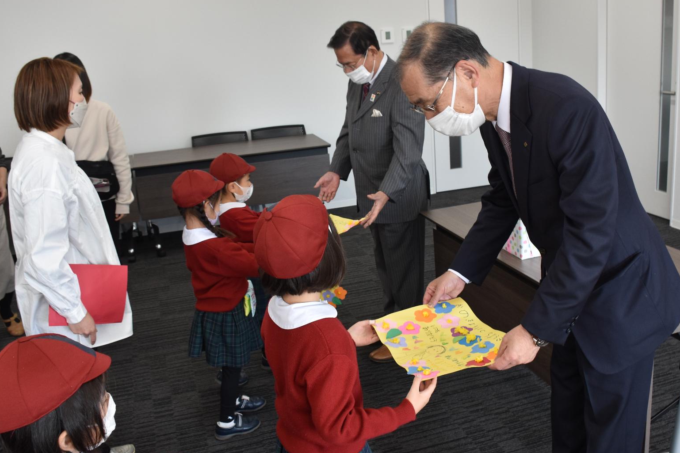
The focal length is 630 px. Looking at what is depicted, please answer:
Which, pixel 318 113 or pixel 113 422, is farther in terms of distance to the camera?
pixel 318 113

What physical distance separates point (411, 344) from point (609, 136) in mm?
733

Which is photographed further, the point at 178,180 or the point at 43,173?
the point at 178,180

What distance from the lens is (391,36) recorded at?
19.9ft

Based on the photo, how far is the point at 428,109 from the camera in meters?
1.61

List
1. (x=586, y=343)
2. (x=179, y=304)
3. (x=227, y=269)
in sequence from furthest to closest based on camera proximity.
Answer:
(x=179, y=304), (x=227, y=269), (x=586, y=343)

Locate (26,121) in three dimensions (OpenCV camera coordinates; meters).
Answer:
(-1.03, -0.35, 2.08)

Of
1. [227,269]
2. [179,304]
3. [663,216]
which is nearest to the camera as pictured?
[227,269]

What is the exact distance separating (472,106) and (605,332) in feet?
2.08

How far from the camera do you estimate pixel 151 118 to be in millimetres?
5776

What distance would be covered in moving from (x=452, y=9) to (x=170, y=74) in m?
2.81

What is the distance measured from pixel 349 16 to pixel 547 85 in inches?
189

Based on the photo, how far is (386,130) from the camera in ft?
9.45

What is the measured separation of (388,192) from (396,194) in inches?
1.9

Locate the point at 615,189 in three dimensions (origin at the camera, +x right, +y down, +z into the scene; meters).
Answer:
(0.61, -0.08, 1.38)

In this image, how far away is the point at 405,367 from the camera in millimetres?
1539

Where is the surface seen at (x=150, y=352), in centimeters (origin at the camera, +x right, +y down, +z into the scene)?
(-109, 73, 367)

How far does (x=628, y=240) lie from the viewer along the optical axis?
1463 millimetres

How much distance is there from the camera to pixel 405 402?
1531mm

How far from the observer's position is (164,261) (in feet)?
17.3

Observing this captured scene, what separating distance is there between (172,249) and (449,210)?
3.13m

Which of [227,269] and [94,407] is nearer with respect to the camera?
[94,407]

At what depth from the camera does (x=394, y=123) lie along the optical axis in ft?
9.21
